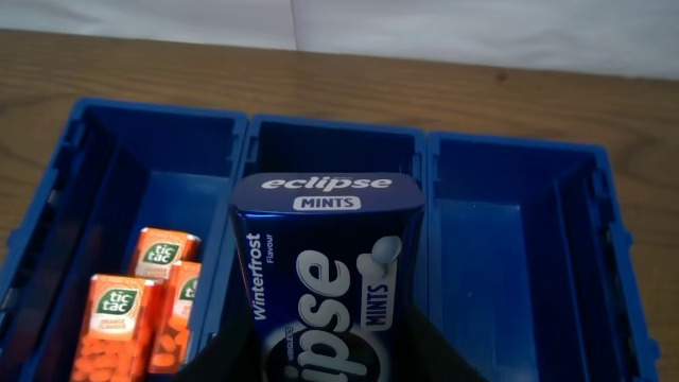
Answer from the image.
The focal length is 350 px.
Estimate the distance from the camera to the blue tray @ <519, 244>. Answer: Roughly 249 mm.
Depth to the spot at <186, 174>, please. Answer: It's about 262 mm away.
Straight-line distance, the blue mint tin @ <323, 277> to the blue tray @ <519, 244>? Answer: About 227 mm apart.
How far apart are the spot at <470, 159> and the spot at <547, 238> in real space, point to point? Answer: Roughly 77 mm.
